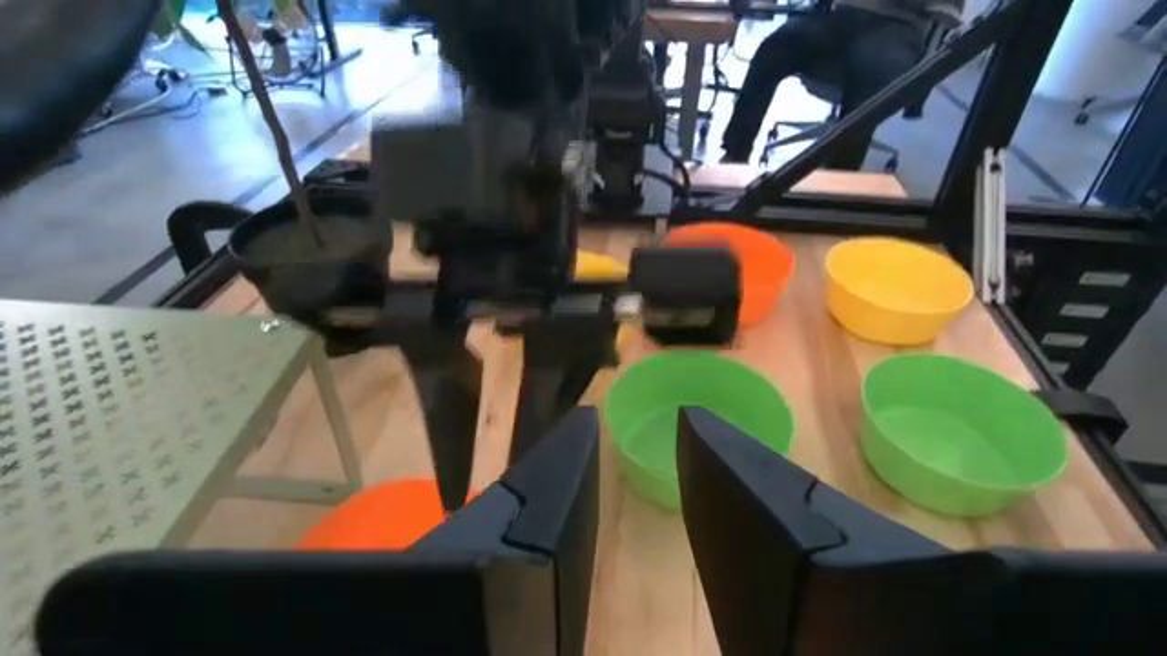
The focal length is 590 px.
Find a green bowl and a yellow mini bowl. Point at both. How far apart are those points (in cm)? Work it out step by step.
Green bowl: pixel (961, 434), depth ≈ 41.5 cm
Yellow mini bowl: pixel (898, 285), depth ≈ 55.1 cm
Offset in the image plane ≈ 12.0 cm
Depth offset = 55.1 − 41.5 = 13.6 cm
Straight-line distance = √(offset in the image plane² + depth offset²) = √(12.0² + 13.6²) = 18.1 cm
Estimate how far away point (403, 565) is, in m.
0.035
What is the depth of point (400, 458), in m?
0.402
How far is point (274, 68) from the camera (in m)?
3.808
